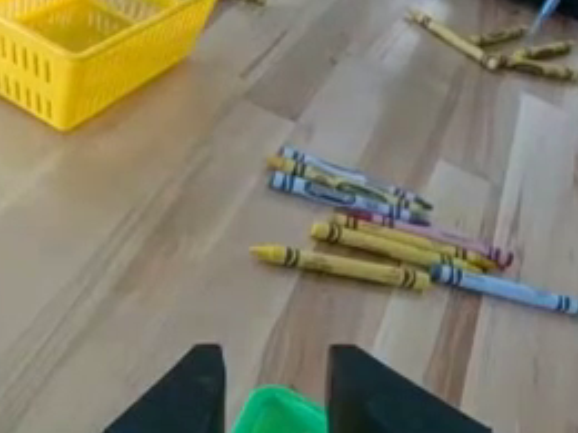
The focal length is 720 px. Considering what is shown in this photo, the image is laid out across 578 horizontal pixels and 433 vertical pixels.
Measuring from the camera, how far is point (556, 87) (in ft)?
1.970

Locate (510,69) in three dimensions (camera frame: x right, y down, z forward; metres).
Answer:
(0.174, -0.116, 0.601)

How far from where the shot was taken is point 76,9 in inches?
18.43

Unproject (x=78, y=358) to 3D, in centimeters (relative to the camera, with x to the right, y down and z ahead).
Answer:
(-8.4, 5.6, 27.7)

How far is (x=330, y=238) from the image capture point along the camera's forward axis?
0.370 m

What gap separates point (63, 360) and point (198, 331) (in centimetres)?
6.0

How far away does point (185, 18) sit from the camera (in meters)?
0.420

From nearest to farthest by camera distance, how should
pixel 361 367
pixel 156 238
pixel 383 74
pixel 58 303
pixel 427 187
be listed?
pixel 361 367 < pixel 58 303 < pixel 156 238 < pixel 427 187 < pixel 383 74

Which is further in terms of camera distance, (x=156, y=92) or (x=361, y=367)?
(x=156, y=92)

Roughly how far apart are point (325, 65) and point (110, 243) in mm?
248

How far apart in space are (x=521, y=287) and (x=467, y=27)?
12.95 inches

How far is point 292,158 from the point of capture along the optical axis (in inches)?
16.18

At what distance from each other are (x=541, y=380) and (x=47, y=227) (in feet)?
0.794

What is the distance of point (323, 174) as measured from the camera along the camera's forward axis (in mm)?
410

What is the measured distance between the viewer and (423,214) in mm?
411

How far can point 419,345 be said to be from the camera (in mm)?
340

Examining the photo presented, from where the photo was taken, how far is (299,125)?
450mm

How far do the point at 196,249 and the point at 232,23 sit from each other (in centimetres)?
23.9

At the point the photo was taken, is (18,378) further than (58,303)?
No

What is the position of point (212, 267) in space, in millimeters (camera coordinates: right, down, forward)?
(-37, 24, 337)

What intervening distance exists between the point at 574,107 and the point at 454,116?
0.127 meters

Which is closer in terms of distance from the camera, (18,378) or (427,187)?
(18,378)

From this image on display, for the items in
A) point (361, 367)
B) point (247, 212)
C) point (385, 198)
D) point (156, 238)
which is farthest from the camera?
point (385, 198)
